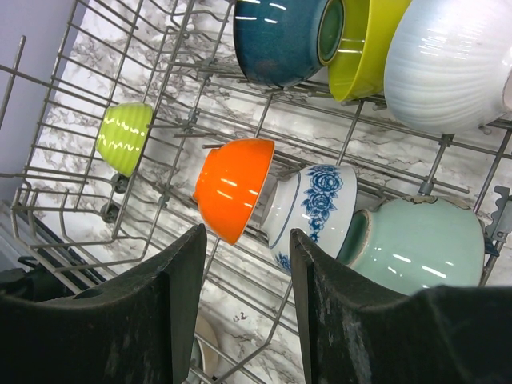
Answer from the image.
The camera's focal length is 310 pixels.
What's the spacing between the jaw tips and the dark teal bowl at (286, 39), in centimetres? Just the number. 19.4
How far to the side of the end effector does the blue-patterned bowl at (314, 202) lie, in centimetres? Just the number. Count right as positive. +5.0
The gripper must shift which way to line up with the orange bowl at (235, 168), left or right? left
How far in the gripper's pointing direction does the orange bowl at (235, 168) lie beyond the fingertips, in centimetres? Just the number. 12.3
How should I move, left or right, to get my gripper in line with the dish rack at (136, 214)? left
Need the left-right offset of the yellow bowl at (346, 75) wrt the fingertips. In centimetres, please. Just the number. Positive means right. +9.5
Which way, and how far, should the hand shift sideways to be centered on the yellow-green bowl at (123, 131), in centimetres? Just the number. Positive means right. -16.1
